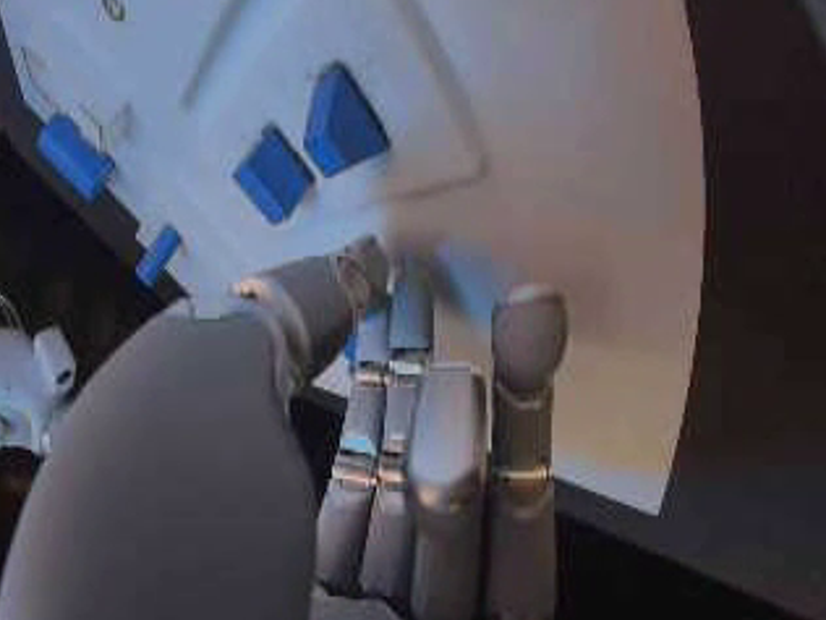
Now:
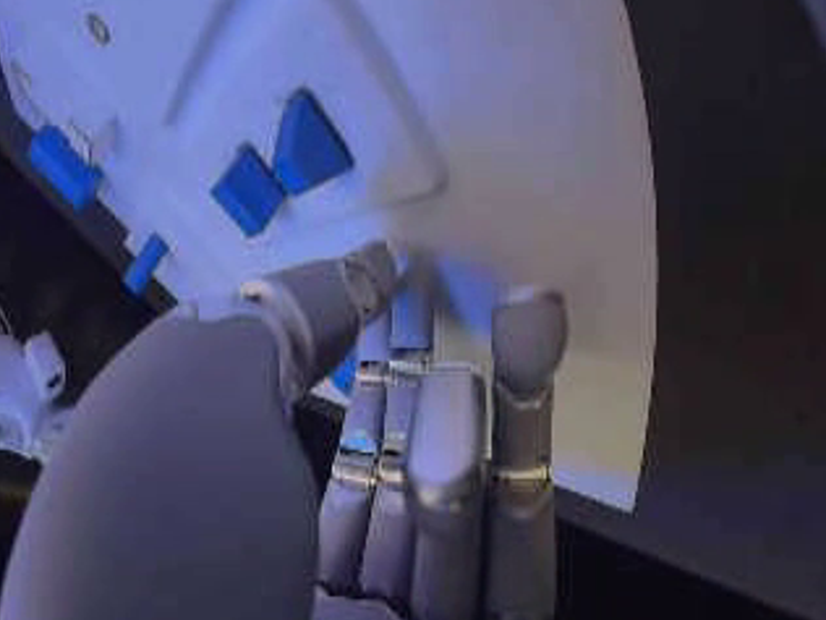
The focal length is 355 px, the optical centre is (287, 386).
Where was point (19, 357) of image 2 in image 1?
[29, 351]
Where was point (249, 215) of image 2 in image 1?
[274, 201]
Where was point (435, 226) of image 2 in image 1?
[472, 212]
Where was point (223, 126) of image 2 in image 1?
[246, 107]
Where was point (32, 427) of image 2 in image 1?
[40, 423]
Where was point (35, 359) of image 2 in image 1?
[44, 354]
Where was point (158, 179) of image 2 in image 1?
[173, 166]
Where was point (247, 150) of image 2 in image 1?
[271, 132]
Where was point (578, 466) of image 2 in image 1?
[599, 468]
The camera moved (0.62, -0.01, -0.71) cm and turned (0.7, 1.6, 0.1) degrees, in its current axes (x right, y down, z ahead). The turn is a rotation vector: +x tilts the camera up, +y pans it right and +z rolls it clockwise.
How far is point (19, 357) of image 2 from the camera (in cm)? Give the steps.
Match in image 1: (29, 351)
Lens distortion: too large to triangulate
Estimated depth: about 35.6 cm
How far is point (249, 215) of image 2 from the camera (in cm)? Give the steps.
Match in image 1: (274, 201)
Lens distortion: too large to triangulate
Estimated depth: about 12.0 cm
